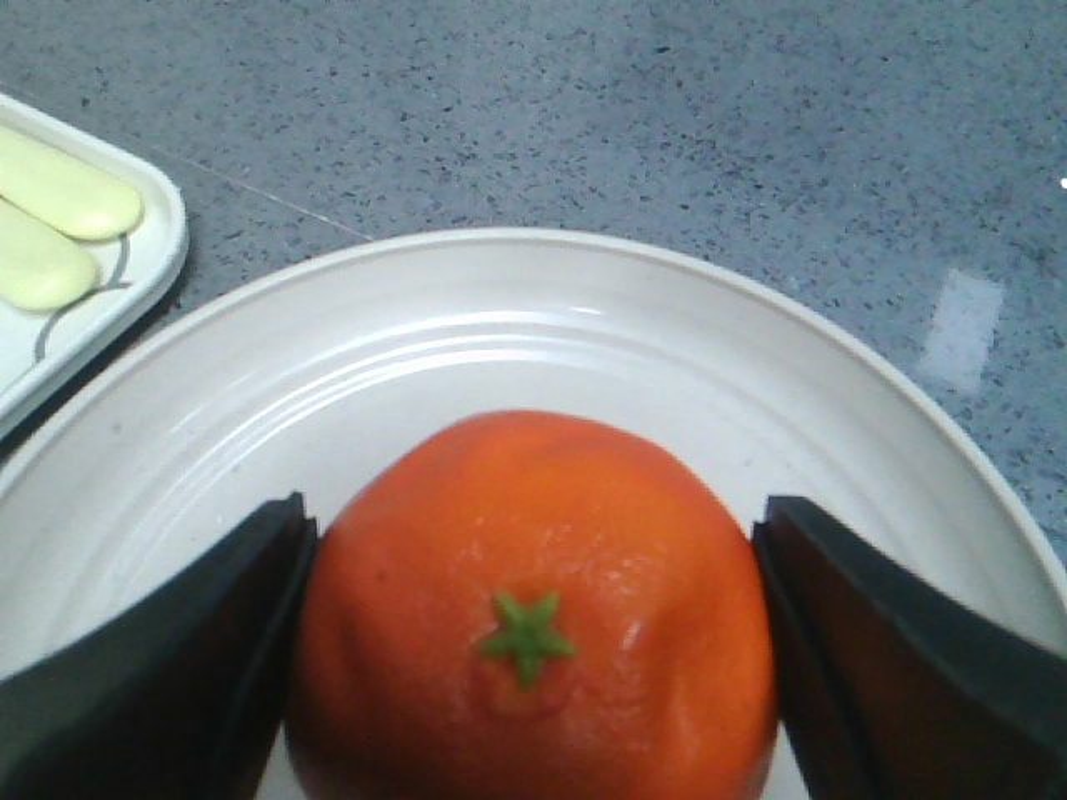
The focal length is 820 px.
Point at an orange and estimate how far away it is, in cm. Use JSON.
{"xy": [536, 617], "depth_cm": 8.3}
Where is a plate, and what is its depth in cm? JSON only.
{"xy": [320, 370], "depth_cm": 18.1}
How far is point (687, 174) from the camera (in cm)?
24.2
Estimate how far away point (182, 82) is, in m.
0.264
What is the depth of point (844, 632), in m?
0.089
